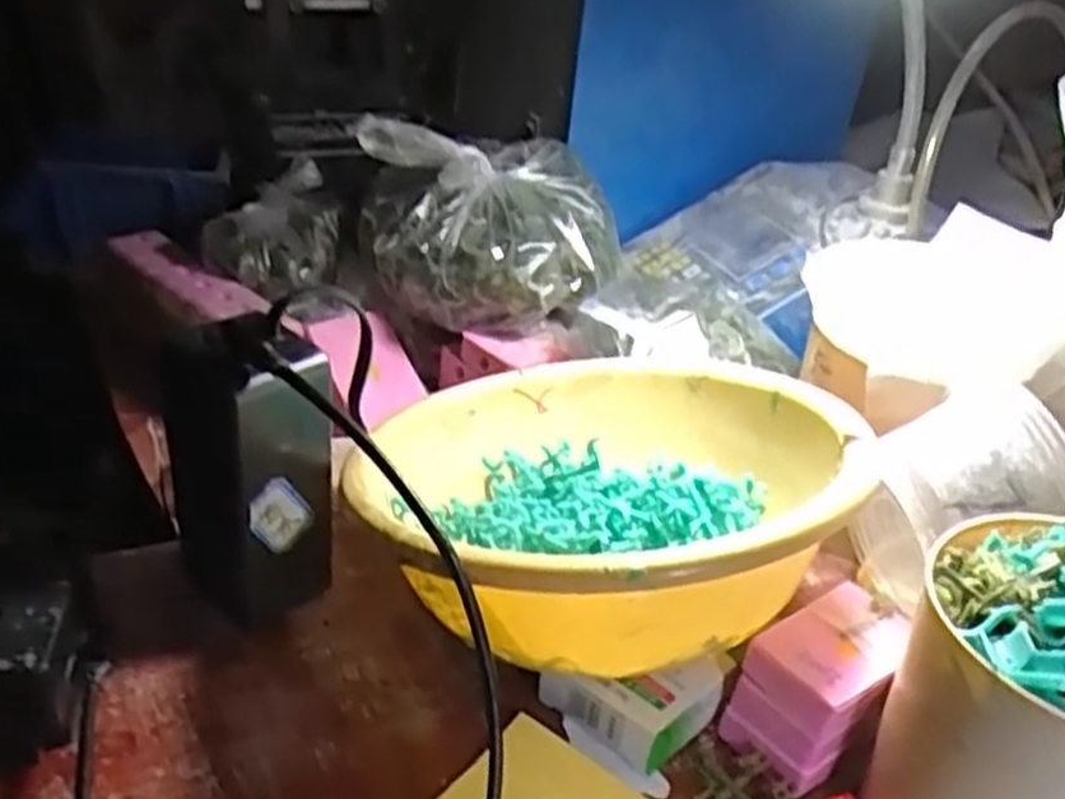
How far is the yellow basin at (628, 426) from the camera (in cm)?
43.6
